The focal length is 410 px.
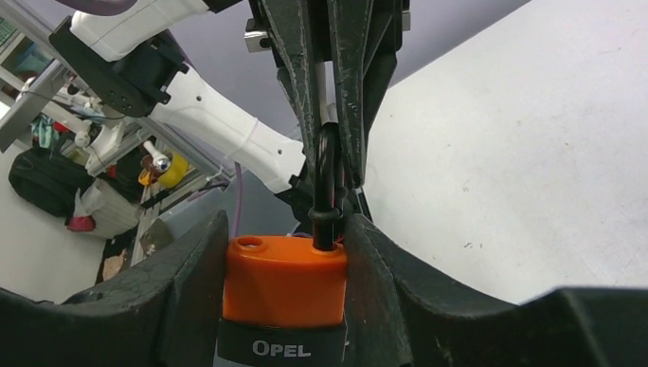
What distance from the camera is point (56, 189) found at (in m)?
2.267

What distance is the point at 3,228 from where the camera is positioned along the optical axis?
212.2 cm

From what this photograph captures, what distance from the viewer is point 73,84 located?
0.892m

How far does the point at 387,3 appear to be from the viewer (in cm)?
16.8

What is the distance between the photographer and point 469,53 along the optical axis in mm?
714

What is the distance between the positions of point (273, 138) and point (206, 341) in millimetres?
437

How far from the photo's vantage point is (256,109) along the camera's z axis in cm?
82.4

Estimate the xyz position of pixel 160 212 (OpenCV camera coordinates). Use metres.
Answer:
(-0.406, 0.073, 0.997)

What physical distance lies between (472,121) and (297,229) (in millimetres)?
323

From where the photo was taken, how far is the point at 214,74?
75.4 centimetres

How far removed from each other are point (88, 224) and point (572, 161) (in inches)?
104.00

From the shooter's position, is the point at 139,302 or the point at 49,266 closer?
the point at 139,302

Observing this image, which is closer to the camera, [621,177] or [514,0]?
[621,177]

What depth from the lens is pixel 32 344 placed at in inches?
1.58

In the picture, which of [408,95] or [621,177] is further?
[408,95]

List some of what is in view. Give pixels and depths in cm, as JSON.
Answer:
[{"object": "dark metal shackle", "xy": [326, 166], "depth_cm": 14.1}]

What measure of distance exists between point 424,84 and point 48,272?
94.71 inches

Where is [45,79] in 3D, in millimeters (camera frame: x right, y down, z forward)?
(-593, -222, 823)
